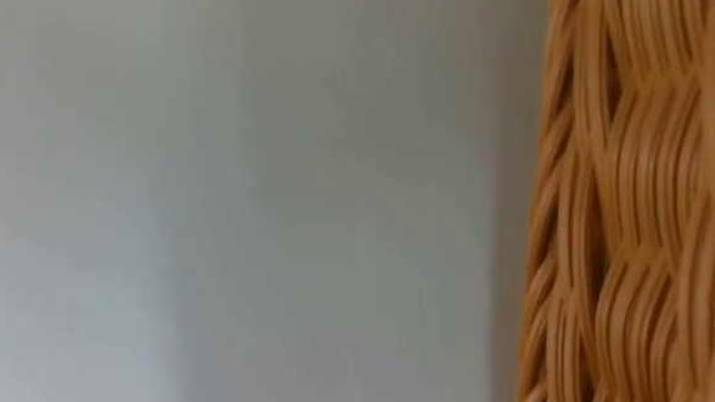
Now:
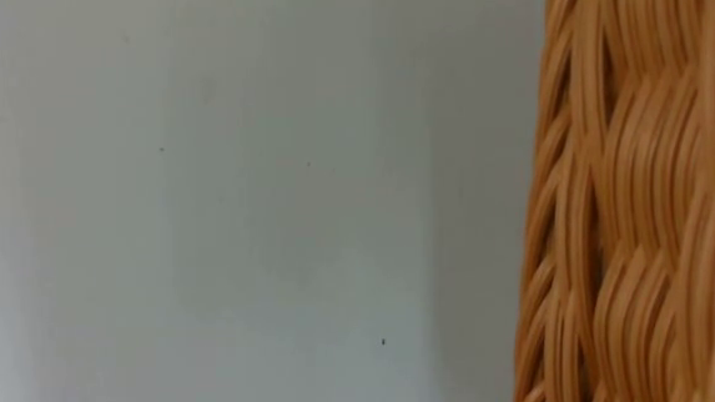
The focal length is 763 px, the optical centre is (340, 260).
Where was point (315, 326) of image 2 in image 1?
out of view
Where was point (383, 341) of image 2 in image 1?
out of view
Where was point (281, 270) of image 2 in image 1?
out of view
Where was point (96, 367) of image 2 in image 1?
out of view
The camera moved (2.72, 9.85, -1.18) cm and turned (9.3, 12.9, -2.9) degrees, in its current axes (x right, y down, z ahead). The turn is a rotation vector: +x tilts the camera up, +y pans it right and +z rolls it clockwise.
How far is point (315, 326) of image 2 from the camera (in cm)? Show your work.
Match in image 1: out of view, so can't triangulate
Depth by eye ≈ 26.1 cm
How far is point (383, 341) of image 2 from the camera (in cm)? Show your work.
Match in image 1: out of view, so can't triangulate
Depth by eye ≈ 27.4 cm
